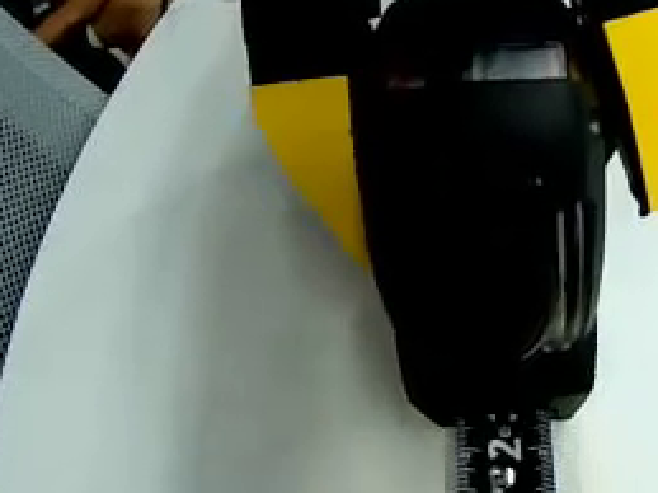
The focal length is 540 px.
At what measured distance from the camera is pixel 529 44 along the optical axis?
8.2 cm

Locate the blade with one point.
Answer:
(506, 476)

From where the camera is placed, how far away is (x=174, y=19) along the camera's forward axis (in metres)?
0.311

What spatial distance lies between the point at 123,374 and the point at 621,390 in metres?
0.160

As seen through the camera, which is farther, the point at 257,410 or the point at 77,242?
the point at 77,242

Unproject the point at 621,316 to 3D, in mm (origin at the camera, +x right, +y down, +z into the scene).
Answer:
(79, 19, 131)

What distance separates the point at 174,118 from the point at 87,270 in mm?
81

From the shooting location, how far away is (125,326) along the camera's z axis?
0.618 feet

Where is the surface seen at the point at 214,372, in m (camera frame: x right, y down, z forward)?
(-0.038, 0.038, 0.166)

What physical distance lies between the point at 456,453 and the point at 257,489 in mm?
60

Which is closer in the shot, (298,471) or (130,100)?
(298,471)

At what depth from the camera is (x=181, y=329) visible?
0.587 feet

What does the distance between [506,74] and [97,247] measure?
7.46 inches

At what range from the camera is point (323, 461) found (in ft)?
0.457

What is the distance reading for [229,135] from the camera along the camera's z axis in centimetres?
22.4

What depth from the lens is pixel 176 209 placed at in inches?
8.28

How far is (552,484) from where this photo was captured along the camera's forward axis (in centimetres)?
10.6

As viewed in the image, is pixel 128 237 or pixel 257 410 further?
pixel 128 237
